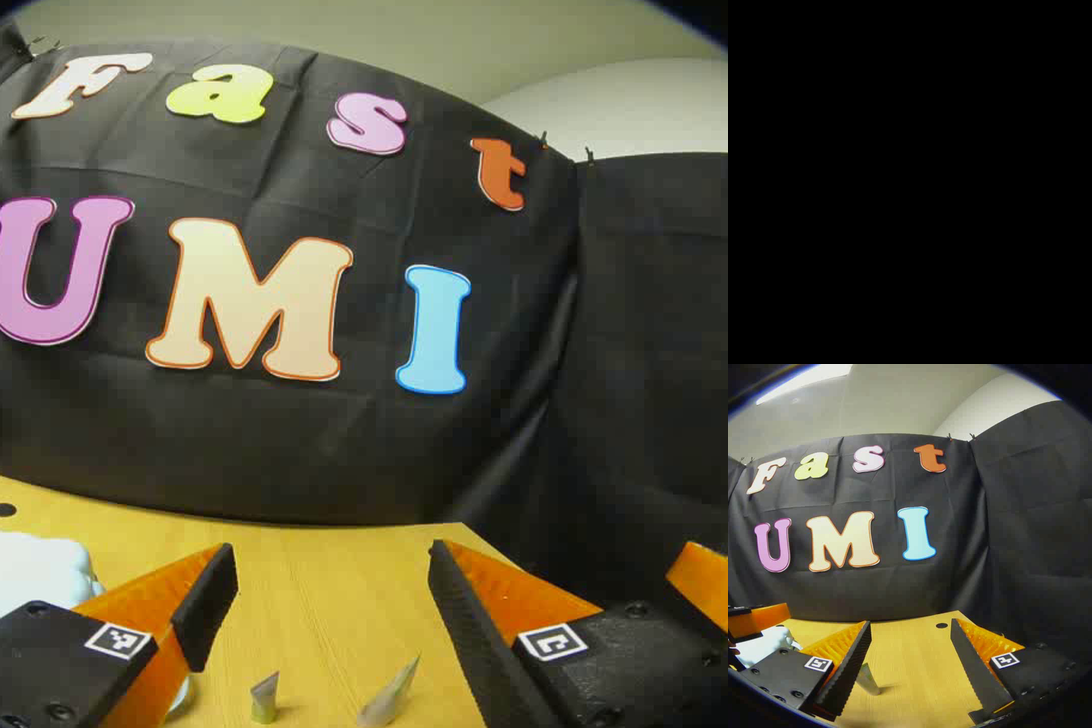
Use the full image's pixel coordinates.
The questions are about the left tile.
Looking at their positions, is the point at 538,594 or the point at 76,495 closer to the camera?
the point at 538,594

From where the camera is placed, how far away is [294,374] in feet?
2.406

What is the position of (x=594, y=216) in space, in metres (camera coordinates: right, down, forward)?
(0.621, -0.452, 0.824)

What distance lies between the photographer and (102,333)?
63.9cm

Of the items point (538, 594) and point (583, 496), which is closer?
point (538, 594)

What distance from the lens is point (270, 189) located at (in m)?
0.733

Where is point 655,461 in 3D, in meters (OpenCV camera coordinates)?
(0.635, 0.222, 0.625)

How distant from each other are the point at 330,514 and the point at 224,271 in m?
0.627

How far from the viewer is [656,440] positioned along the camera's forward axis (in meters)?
0.635

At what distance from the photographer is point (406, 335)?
0.789 metres

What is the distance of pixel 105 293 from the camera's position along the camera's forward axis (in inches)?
24.96

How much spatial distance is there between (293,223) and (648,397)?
2.869 ft

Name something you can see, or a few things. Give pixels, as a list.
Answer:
- wooden table (313, 594)

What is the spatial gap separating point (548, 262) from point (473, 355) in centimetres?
35.1

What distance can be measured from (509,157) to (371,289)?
2.026 feet

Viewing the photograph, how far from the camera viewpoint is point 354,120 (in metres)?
0.774

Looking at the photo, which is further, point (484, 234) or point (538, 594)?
point (484, 234)

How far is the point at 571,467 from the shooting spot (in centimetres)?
78.2
